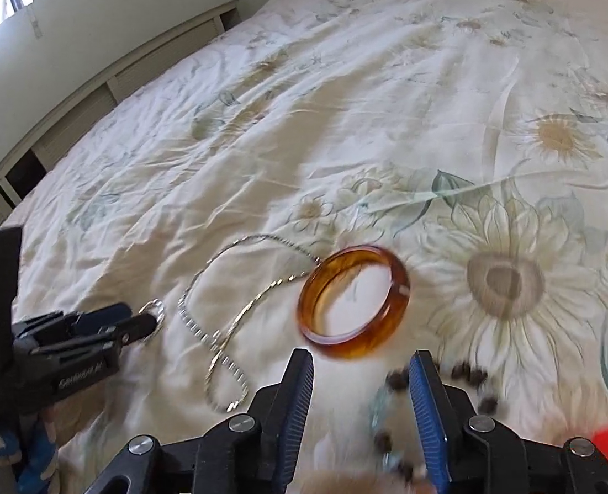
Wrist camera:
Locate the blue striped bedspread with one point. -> Not in frame
